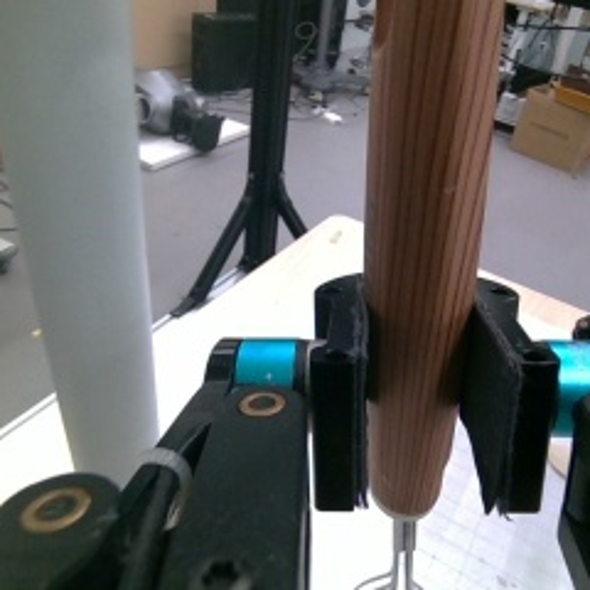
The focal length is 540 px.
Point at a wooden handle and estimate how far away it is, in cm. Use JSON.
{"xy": [436, 35], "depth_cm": 7.1}
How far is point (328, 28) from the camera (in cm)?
343.6
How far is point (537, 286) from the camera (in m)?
2.025
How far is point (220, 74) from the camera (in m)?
3.133
